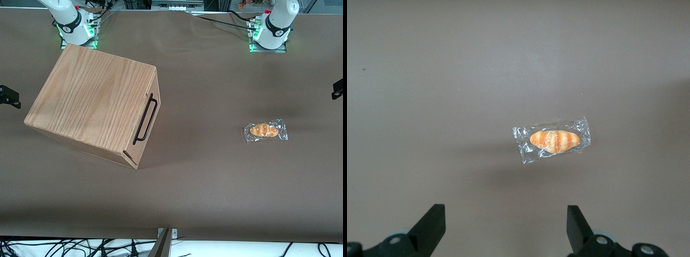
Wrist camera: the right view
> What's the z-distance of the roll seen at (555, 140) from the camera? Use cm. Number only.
53.8
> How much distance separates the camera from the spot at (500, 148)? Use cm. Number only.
56.8
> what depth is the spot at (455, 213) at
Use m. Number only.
0.594
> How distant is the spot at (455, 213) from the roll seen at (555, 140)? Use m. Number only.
0.353
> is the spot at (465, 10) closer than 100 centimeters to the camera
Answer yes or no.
yes
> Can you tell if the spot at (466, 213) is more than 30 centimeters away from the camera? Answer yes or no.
yes
